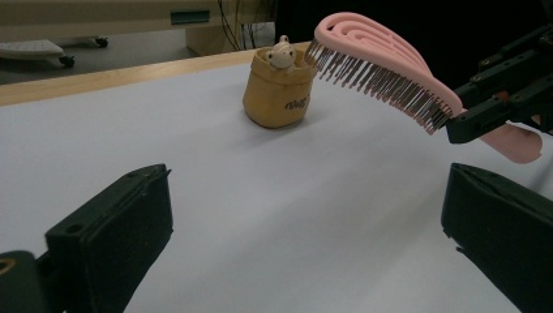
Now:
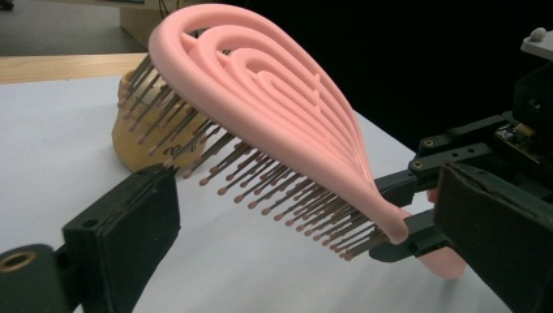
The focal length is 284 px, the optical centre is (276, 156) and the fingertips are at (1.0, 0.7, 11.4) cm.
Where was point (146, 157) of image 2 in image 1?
[275, 110]
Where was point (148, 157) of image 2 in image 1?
[275, 110]
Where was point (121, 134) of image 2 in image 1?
[254, 96]
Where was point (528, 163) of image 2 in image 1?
out of view
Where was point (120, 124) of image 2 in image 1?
[254, 89]
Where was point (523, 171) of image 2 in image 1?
out of view
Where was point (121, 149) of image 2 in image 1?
[254, 108]
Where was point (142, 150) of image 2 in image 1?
[272, 105]
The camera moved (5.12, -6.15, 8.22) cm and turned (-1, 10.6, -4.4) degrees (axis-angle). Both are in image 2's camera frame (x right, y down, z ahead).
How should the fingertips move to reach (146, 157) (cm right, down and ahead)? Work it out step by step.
Same point in image 1: (275, 110)
Lens distortion: small
With the camera's turn undone = (275, 110) rotated by (1, -10.6, 4.4) degrees = (226, 102)
Parallax in x = 226 - 146 = 80 px
Pixels from centre = 226 - 276 = -50 px
Depth = (focal length * move right - pixels from centre * move ahead) / parallax = (284 * 5.12 - (-50) * 8.22) / 80 = (1454.08 - (-411)) / 80 = 1865.08 / 80 = 23.3 cm
Right of the camera = (x - centre x) * depth / focal length = (146 - 276) * 23.3 / 284 = -10.7 cm
Down from the camera = (y - centre y) * depth / focal length = (157 - 156) * 23.3 / 284 = 0.1 cm
From the fingertips = (right, down, depth) - fingertips = (-10.7, 0.1, 23.3) - (1.0, 0.7, 11.4) = (-11.7, -0.6, 11.9) cm
If I closed now, would that point be between the fingertips? no
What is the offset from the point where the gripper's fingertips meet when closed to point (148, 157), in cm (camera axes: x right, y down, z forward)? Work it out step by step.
Same point in image 1: (275, 110)
Lens distortion: small
With the camera's turn undone = (275, 110) rotated by (1, -10.6, 4.4) degrees = (226, 102)
Parallax in x = 226 - 148 = 78 px
Pixels from centre = 226 - 276 = -50 px
Depth = (focal length * move right - pixels from centre * move ahead) / parallax = (284 * 5.12 - (-50) * 8.22) / 78 = (1454.08 - (-411)) / 78 = 1865.08 / 78 = 23.9 cm
Right of the camera ≈ -10.9 cm
Down from the camera ≈ 0.0 cm
From the fingertips = (right, down, depth) - fingertips = (-10.9, 0.0, 23.9) - (1.0, 0.7, 11.4) = (-11.9, -0.7, 12.5) cm
If I closed now, would that point be between the fingertips? no
